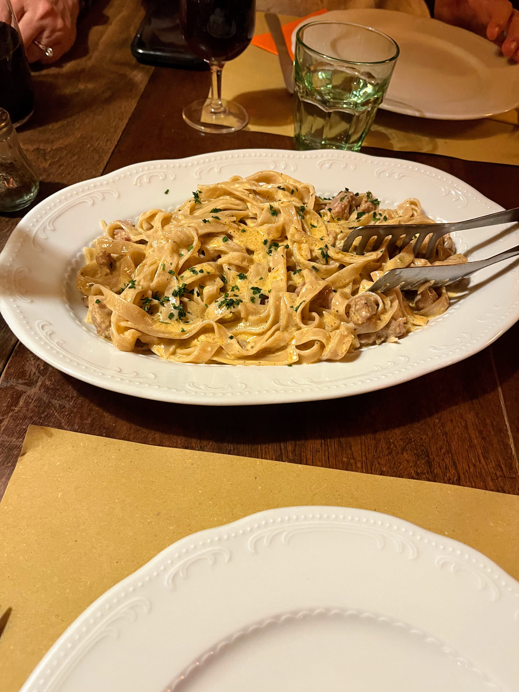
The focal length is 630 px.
I'd like the distance from the camera to the clear drinking glass at (x=339, y=82). A rough figure will do.
Answer: The range from the camera to the clear drinking glass at (x=339, y=82) is 52 centimetres.
Please report the distance between the lens and the wine glass base at (x=214, y=118). A rough figure will do.
Answer: The photo places the wine glass base at (x=214, y=118) at a depth of 56 centimetres.
Which of the creamy fettuccine pasta at (x=254, y=276) or the wine glass stem at (x=217, y=87) is the shorter distance from the camera?
Answer: From the camera's viewpoint, the closer of the creamy fettuccine pasta at (x=254, y=276) and the wine glass stem at (x=217, y=87) is the creamy fettuccine pasta.
